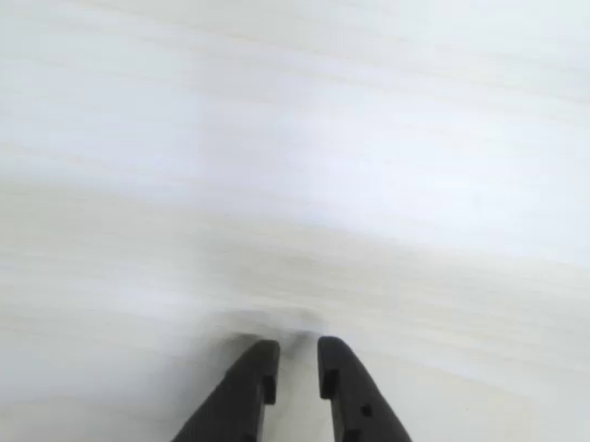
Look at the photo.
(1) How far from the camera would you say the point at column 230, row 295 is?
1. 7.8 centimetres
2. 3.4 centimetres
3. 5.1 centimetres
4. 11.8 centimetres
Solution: 4
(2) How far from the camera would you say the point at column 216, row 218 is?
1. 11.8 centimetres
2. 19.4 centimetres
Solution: 1
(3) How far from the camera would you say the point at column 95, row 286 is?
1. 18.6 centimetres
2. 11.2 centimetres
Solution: 2
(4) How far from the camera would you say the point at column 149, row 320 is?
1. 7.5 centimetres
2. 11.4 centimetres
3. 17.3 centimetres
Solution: 2
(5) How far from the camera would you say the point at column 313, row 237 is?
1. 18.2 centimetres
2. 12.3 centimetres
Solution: 2
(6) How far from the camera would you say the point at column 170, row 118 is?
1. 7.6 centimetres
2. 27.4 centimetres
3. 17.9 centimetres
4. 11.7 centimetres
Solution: 4
